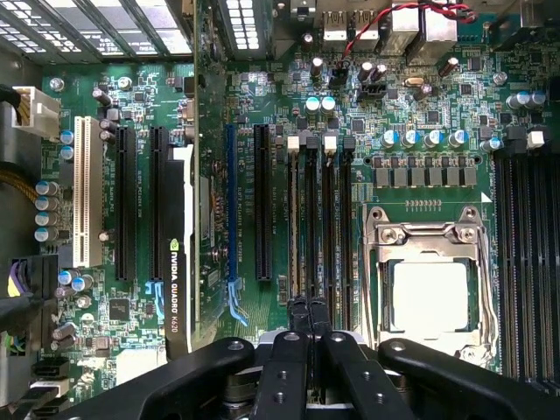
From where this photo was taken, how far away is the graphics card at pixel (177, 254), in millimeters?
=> Around 137 millimeters.
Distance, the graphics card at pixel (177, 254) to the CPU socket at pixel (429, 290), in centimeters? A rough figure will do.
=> Around 14 centimeters.
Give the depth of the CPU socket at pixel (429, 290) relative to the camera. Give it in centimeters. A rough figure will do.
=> Around 20 centimeters.
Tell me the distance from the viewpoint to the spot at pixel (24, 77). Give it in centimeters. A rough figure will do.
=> Around 20 centimeters.
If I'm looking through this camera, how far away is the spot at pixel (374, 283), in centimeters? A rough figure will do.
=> Around 20 centimeters.
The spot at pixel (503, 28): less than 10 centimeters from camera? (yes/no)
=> No.
